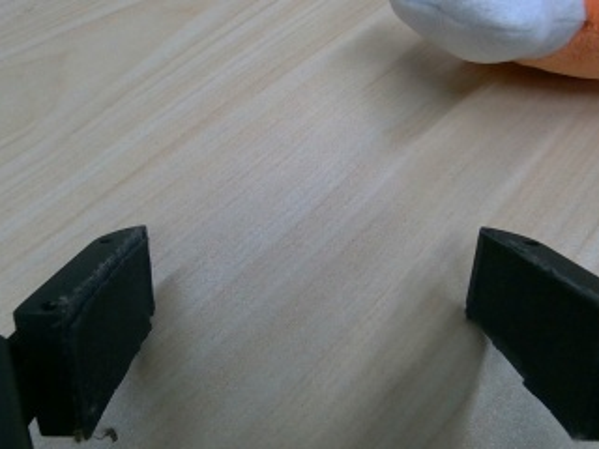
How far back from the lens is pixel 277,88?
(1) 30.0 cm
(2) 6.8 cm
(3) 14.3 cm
3
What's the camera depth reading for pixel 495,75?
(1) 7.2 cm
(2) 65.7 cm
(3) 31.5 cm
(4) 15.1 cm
4
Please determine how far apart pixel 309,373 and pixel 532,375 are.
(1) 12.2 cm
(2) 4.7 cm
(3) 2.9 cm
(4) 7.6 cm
2
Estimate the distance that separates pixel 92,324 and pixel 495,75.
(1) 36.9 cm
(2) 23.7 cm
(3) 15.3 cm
3
